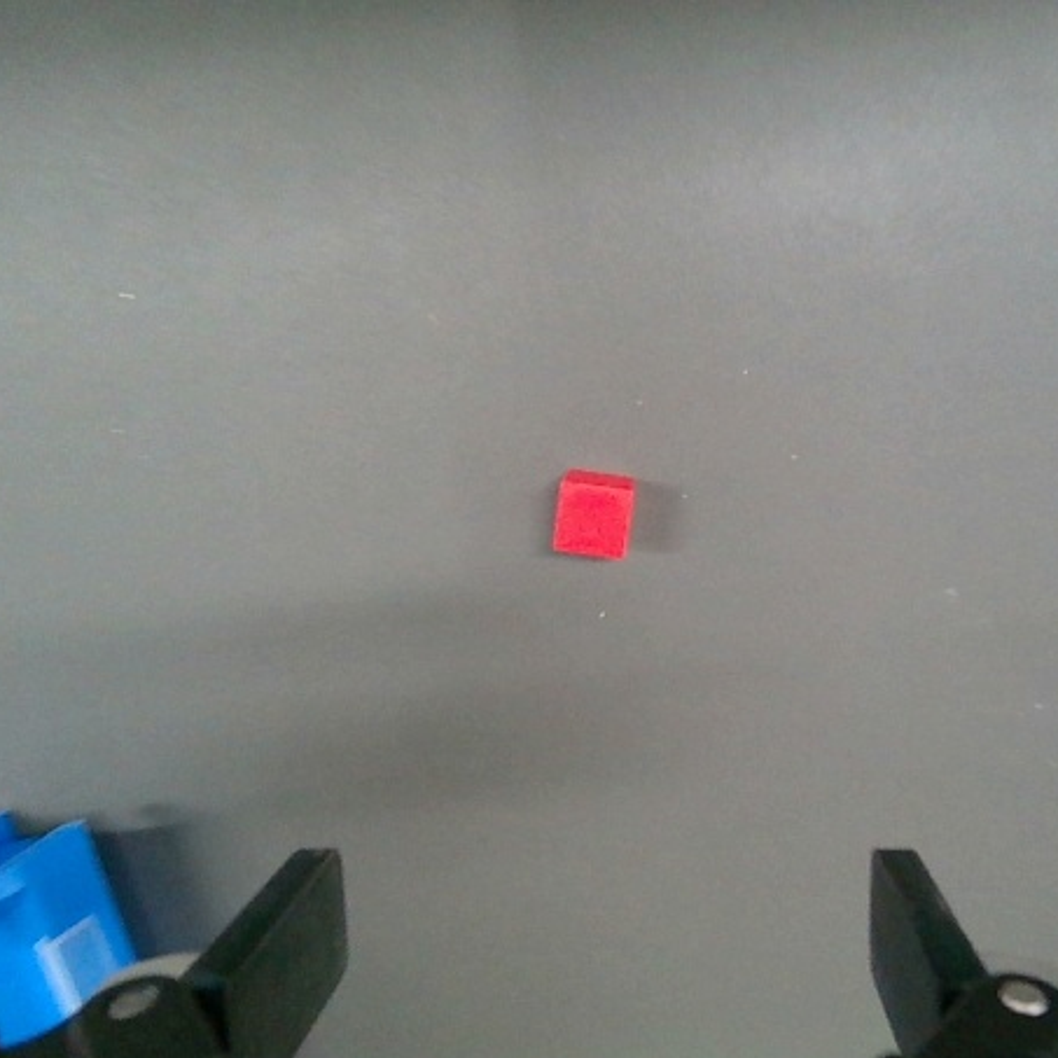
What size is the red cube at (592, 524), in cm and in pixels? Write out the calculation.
True span ≈ 4.1 cm
Opposite edges: (588, 554), (599, 473)
Apparent span = √((599 − 588)² + (554 − 473)²) = 82 px
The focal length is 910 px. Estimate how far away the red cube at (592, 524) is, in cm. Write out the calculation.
Distance = focal length × true span ÷ apparent span = 910 × 4.1 ÷ 82 = 45.5 cm
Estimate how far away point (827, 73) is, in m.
0.432
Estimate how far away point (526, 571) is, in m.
0.492
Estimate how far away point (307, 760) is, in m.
0.520
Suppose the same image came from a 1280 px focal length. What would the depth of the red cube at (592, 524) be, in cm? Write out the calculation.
Distance = focal length × true span ÷ apparent span = 1280 × 4.1 ÷ 82 = 64.0 cm
